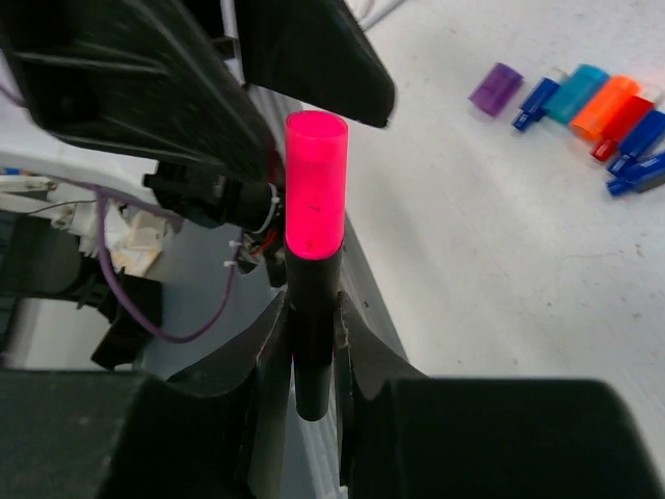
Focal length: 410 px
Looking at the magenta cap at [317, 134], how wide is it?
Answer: It's about 15 millimetres across.
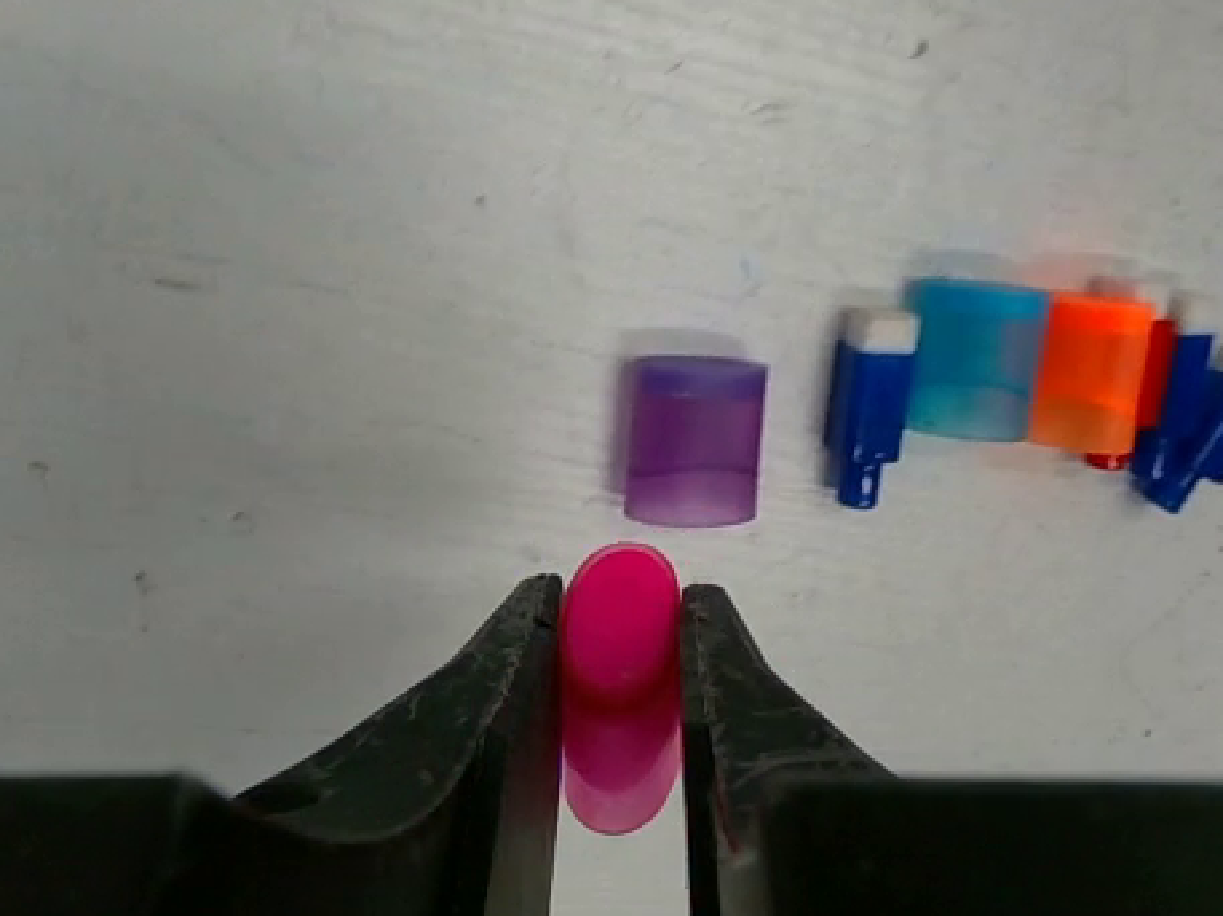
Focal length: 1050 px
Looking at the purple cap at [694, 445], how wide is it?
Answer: It's about 24 millimetres across.
